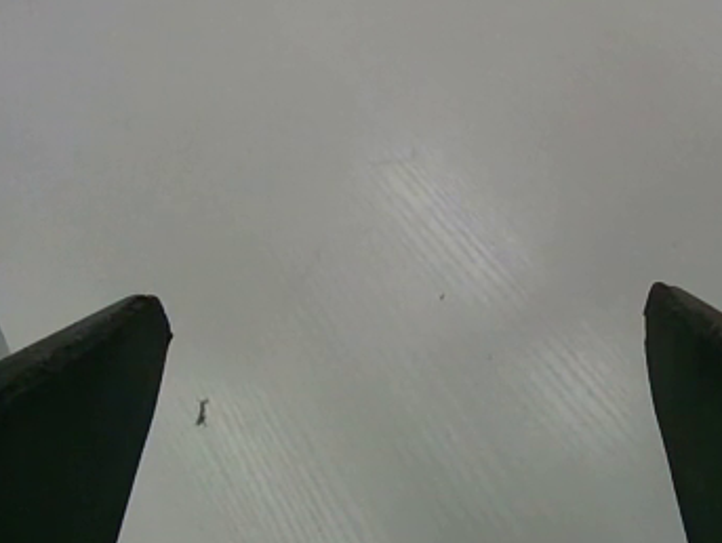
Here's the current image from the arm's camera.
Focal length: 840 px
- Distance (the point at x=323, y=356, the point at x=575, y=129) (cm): 16.0
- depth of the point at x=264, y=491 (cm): 37.8
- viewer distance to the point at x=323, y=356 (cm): 39.1
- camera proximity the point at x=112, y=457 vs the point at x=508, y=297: point at x=112, y=457
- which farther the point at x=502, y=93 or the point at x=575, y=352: point at x=502, y=93
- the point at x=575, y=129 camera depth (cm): 38.8
